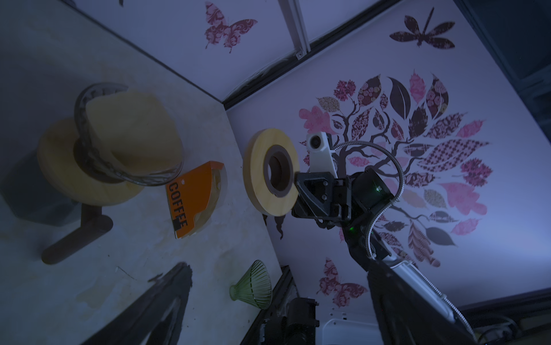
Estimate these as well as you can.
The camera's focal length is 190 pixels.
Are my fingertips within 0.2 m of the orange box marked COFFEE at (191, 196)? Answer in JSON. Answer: {"result": false}
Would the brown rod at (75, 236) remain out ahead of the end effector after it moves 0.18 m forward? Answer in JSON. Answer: {"result": false}
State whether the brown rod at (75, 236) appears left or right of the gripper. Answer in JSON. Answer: {"result": "left"}
